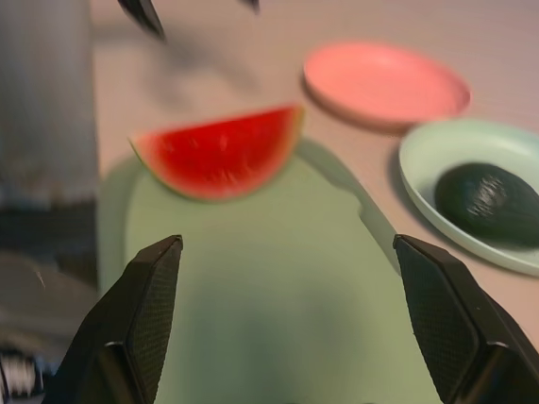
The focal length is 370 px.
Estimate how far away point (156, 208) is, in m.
0.281
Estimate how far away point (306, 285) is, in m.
0.246
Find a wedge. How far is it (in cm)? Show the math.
Location: (221, 151)
Edge pixels: (153, 173), (295, 144)
Apparent size = sqrt((295 - 153)^2 + (173 - 144)^2) = 145 px
Actual size ≈ 11.3 cm
Depth = focal length * actual size / apparent size = 370 * 11.3 / 145 = 28.8 cm
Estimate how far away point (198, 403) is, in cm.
19.1
